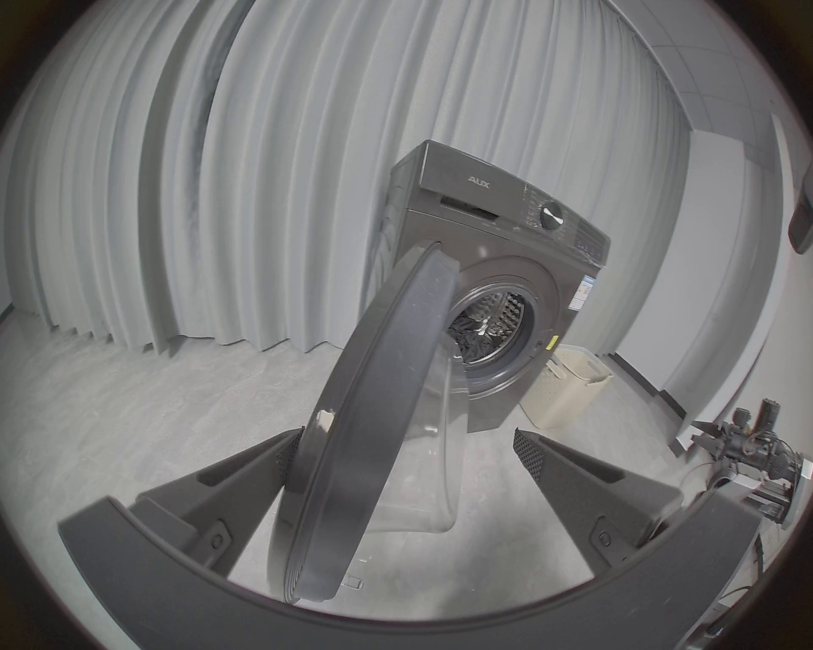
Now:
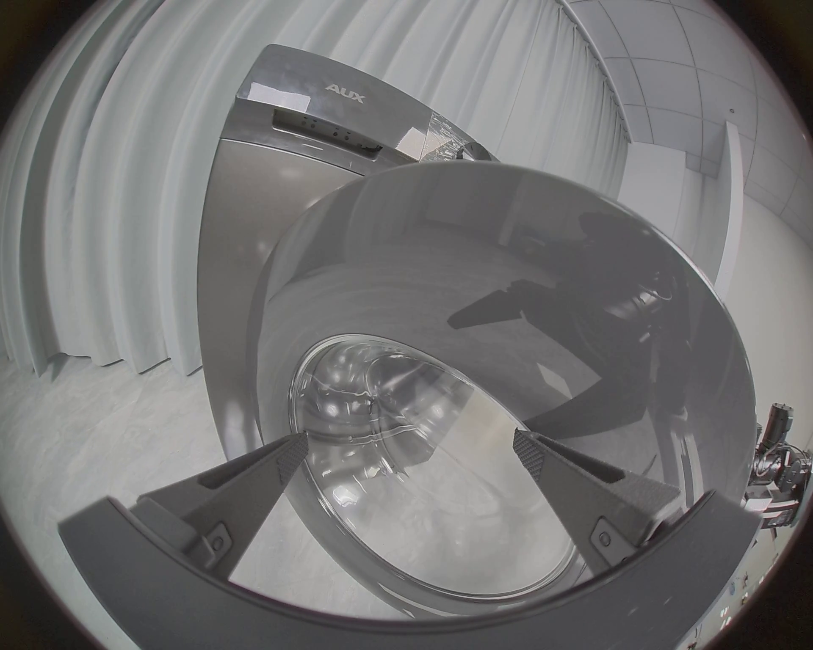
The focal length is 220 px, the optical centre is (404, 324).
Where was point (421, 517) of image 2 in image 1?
[491, 470]
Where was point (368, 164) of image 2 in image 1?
[490, 226]
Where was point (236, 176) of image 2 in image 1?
[419, 233]
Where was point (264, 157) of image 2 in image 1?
[435, 223]
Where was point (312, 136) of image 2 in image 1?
[461, 210]
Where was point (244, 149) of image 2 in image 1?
[423, 218]
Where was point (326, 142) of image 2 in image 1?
[468, 214]
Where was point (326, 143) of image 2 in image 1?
[468, 214]
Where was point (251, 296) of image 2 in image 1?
hidden
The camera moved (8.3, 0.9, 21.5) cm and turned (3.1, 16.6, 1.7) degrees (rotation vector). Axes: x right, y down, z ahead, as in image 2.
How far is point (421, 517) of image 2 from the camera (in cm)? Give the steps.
In image 1: (491, 470)
Lens distortion: too large to triangulate
Depth ≈ 52.2 cm
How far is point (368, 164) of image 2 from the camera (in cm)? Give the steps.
In image 1: (490, 226)
Lens distortion: too large to triangulate
Depth ≈ 21.5 cm
